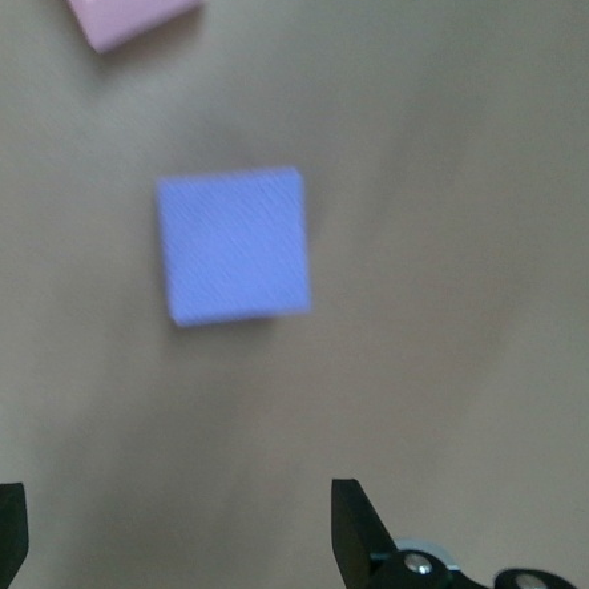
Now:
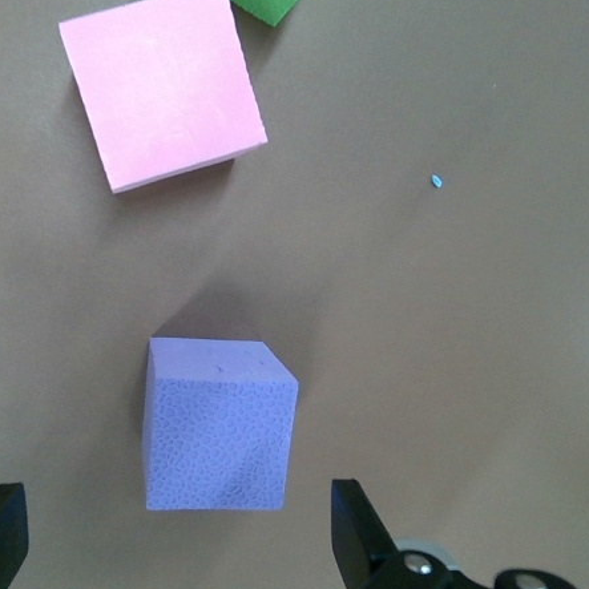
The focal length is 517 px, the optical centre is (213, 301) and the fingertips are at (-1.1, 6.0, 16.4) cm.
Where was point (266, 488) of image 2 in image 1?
[286, 282]
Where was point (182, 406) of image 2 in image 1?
[188, 205]
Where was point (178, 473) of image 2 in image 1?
[196, 277]
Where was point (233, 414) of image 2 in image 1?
[239, 207]
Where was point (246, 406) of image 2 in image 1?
[250, 197]
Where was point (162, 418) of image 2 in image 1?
[171, 221]
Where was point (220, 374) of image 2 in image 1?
[221, 175]
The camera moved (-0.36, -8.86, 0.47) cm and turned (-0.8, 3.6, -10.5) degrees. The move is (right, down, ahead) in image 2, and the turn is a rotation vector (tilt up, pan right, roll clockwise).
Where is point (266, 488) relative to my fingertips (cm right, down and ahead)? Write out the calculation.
Same point in image 1: (286, 282)
Lens distortion: small
Without the rotation = (286, 282) rotated by (0.8, -3.6, 10.5) degrees = (256, 286)
Parallax in y = 286 - 488 = -202 px
Pixels from centre = 286 - 301 = -15 px
Depth = (focal length * move down - pixels from centre * move ahead) / parallax = (517 * (-8.86) - (-15) * 0.47) / (-202) = (-4580.62 - (-7.05)) / (-202) = -4573.57 / (-202) = 22.6 cm
Right of the camera = (x - centre x) * depth / focal length = (266 - 213) * 22.6 / 517 = 2.3 cm
Down from the camera = (y - centre y) * depth / focal length = (488 - 301) * 22.6 / 517 = 8.2 cm
From the fingertips = (right, down, depth) - fingertips = (2.3, 8.2, 22.6) - (-1.1, 6.0, 16.4) = (3.4, 2.2, 6.2) cm
Would the fingertips close on that exact spot? no
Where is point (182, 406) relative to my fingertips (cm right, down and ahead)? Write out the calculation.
Same point in image 1: (188, 205)
Lens distortion: small
Without the rotation = (188, 205) rotated by (0.8, -3.6, 10.5) degrees = (174, 191)
Parallax in y = 191 - 406 = -215 px
Pixels from centre = 191 - 301 = -110 px
Depth = (focal length * move down - pixels from centre * move ahead) / parallax = (517 * (-8.86) - (-110) * 0.47) / (-215) = (-4580.62 - (-51.7)) / (-215) = -4528.92 / (-215) = 21.1 cm
Right of the camera = (x - centre x) * depth / focal length = (182 - 213) * 21.1 / 517 = -1.3 cm
Down from the camera = (y - centre y) * depth / focal length = (406 - 301) * 21.1 / 517 = 4.3 cm
From the fingertips = (right, down, depth) - fingertips = (-1.3, 4.3, 21.1) - (-1.1, 6.0, 16.4) = (-0.2, -1.7, 4.7) cm
Would the fingertips close on that exact spot? no
